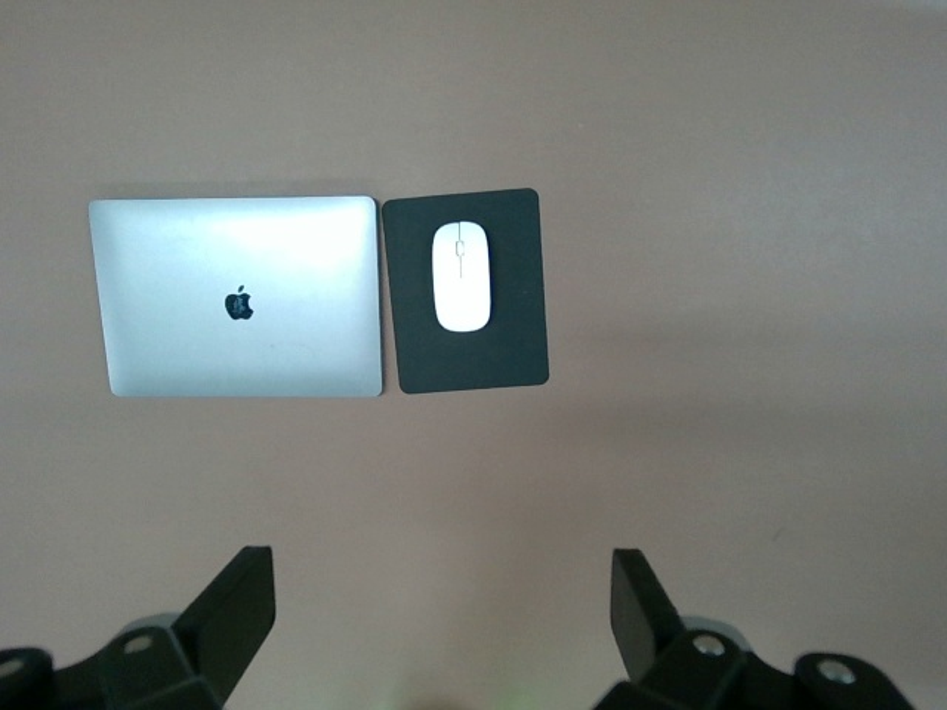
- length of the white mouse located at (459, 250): 11.4 cm
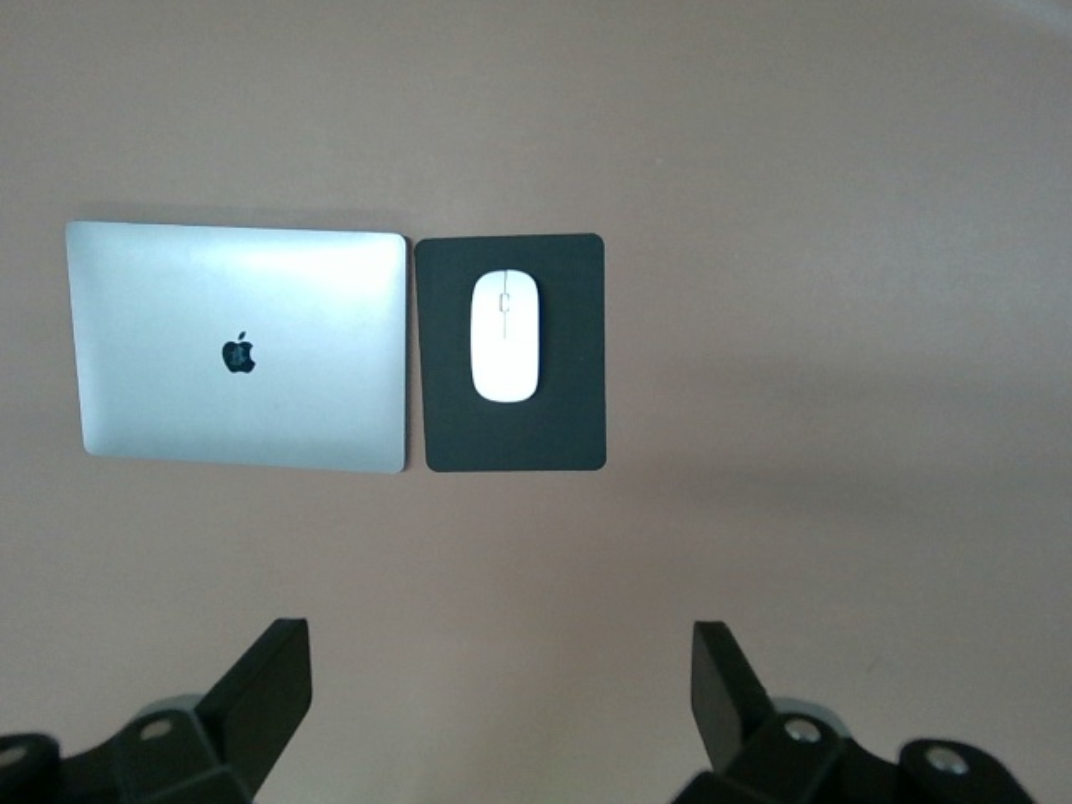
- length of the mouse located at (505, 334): 11.4 cm
